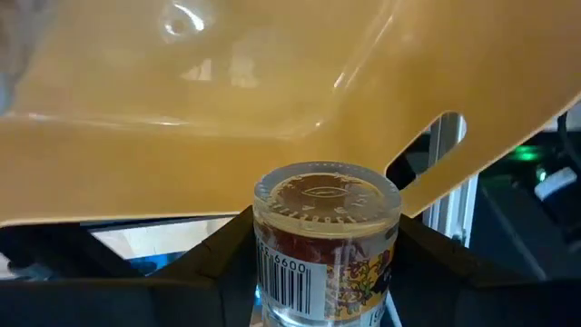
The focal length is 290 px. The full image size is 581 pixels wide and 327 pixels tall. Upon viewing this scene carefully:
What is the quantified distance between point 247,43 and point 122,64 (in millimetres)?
56

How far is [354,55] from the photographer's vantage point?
159mm

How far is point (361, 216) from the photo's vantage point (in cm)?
7.1

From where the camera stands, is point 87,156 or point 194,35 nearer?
point 194,35

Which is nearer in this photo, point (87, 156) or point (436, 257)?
point (436, 257)

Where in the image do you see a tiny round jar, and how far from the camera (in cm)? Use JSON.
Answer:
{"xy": [327, 237], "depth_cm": 6.6}

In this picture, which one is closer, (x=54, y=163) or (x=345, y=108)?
(x=54, y=163)

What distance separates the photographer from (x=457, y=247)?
2.81 inches

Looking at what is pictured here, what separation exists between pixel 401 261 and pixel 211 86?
12.2 centimetres

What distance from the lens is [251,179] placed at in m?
0.18

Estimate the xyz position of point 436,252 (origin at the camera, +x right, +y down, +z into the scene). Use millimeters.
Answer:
(33, 20, 68)

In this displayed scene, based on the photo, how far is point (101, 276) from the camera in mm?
136

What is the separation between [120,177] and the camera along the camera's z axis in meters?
0.15

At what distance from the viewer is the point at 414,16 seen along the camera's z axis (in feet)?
0.46

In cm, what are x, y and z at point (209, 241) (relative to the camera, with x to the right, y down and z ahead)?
(-2.2, 1.9, 7.6)

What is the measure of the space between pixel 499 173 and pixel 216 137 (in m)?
0.31

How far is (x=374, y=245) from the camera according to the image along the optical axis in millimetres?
69

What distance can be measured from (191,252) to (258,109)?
0.12 meters
